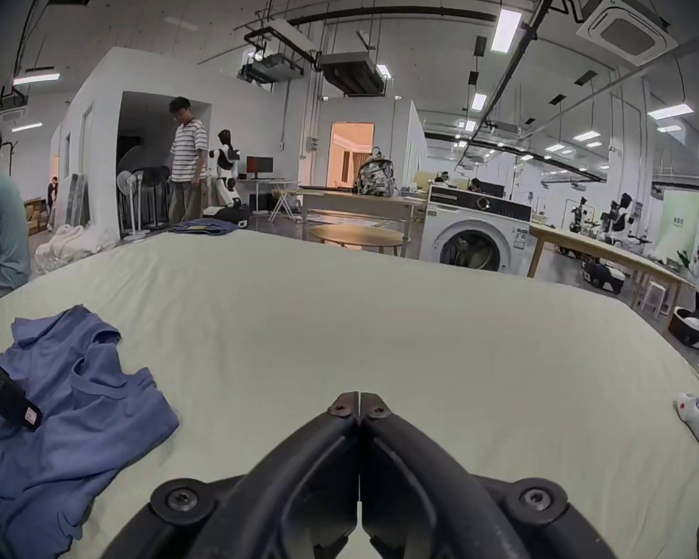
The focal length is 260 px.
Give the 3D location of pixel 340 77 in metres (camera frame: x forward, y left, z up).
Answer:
(4.310, 0.226, 4.249)

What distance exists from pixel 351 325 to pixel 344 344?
5.9cm

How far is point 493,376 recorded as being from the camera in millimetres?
332

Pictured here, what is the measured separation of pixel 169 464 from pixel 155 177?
185.46 inches

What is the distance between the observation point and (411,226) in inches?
61.15

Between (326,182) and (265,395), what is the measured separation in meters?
6.658

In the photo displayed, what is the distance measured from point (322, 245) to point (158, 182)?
420.7 cm

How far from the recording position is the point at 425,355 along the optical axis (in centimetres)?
38.1

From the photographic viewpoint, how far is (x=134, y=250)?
2.242 ft

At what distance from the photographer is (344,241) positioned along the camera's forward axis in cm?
161.5

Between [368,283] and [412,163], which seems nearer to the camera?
[368,283]

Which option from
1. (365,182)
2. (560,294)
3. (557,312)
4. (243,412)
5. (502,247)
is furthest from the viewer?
(365,182)

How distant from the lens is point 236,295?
0.509 metres

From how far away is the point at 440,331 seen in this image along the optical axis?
0.452 meters

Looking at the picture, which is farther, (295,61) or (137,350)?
(295,61)

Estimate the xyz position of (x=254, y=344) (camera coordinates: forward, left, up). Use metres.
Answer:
(0.371, 0.147, -0.101)

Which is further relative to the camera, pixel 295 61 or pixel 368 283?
pixel 295 61

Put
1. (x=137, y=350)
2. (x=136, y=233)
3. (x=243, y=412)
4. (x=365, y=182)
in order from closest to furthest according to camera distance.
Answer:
(x=243, y=412), (x=137, y=350), (x=365, y=182), (x=136, y=233)

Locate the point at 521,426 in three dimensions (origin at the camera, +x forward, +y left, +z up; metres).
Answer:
(0.240, -0.217, -0.187)

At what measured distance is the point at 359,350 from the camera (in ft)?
1.267

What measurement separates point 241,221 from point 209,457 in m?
3.823

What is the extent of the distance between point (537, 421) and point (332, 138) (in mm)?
6913

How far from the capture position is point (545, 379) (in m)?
0.315
